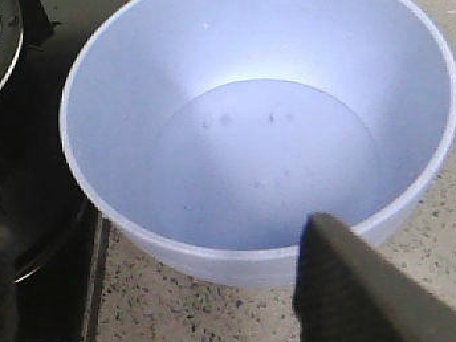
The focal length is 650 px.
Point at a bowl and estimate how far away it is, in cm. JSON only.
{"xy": [260, 94], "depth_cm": 32.6}
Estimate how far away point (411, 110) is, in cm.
26.3
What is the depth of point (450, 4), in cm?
35.7
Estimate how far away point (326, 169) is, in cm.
29.2
